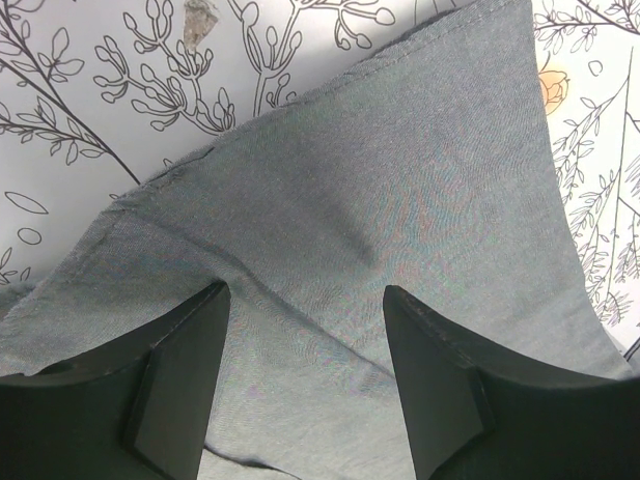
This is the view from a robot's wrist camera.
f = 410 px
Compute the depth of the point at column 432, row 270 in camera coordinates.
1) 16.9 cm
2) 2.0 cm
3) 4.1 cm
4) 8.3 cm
1
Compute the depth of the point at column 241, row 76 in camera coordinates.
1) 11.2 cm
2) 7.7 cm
1
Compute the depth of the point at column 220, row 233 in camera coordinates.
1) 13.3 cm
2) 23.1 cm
1
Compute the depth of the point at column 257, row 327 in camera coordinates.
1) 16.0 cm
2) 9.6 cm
1
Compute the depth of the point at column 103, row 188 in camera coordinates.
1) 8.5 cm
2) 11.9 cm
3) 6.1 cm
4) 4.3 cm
2
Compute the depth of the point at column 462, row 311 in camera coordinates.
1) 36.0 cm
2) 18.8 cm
2
